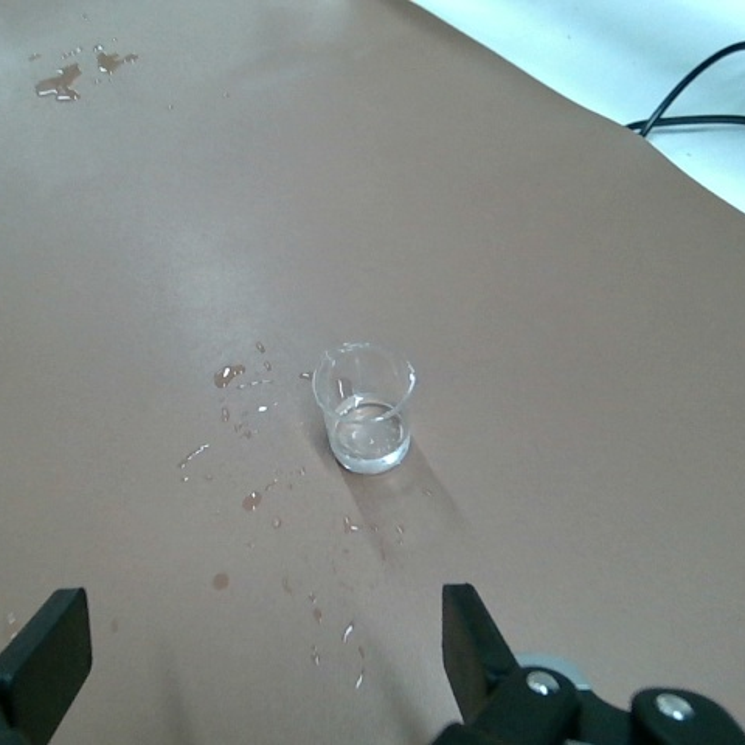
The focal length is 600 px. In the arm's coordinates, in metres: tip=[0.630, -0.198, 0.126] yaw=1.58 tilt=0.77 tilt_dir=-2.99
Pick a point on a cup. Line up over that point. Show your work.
Cup: at (360, 381)
Spot straight below the gripper: (325, 683)
Gap right in the image ≈ 0.028 m
Gap up in the image ≈ 0.165 m
Image right, in the arm's axes = (cos(yaw), sin(yaw)) = (cos(1.58), sin(1.58)) = (-0.009, 1.000)
Image up, in the arm's axes = (-sin(yaw), cos(yaw)) = (-1.000, -0.009)
Move = gap right × image right + gap up × image up = 0.028 × (-0.009, 1.000) + 0.165 × (-1.000, -0.009) = (-0.165, 0.027) m
New position = tip + move = (0.630, -0.198) + (-0.165, 0.027) = (0.465, -0.171) m
Length of the move = √((-0.165)² + 0.027²) = 0.167 m
Lined up to begin with (within 0.02 m)? 0.167 ≥ 0.02, so no
